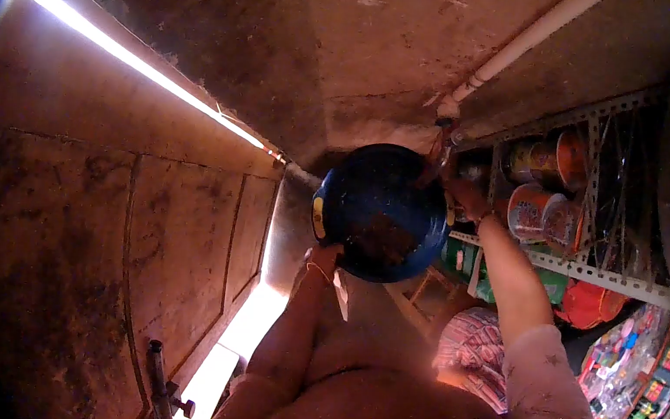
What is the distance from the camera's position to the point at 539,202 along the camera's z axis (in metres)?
0.433

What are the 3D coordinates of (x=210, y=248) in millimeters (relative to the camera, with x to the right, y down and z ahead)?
(-296, 92, 579)

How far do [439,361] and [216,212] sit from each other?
815 mm

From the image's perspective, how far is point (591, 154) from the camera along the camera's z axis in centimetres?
28.1

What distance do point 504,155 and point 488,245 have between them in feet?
1.134

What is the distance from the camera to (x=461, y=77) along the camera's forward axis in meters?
0.327

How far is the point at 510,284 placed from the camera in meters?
0.315

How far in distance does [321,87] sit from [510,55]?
298mm

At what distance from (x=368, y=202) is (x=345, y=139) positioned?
322 mm

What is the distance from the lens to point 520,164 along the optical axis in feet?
1.747

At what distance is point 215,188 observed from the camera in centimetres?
53.3

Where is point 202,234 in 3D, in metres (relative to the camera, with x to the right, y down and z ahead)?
(-0.285, 0.055, 0.525)

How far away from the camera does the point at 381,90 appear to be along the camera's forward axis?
16.94 inches

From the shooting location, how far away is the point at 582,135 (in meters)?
0.300

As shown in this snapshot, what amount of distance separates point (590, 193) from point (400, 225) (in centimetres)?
44.1

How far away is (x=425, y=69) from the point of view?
0.334 m

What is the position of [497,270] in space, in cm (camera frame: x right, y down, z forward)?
(24.9, 9.8, 35.5)
